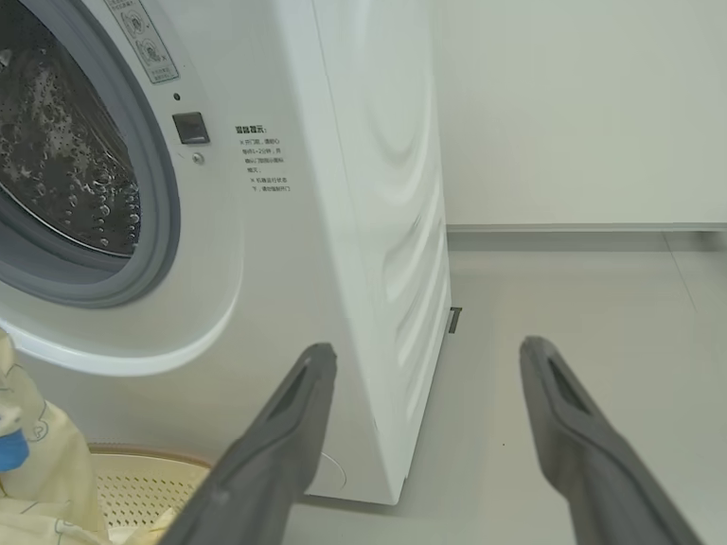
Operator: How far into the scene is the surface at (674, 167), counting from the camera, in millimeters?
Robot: roughly 823 millimeters
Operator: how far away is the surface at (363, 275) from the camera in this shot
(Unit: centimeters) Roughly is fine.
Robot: roughly 42 centimeters
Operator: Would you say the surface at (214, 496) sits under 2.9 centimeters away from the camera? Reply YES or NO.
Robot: NO
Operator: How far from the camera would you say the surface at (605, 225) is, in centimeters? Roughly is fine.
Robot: roughly 91 centimeters
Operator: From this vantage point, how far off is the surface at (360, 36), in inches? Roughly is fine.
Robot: roughly 15 inches
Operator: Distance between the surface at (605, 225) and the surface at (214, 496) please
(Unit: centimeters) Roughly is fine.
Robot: roughly 99 centimeters
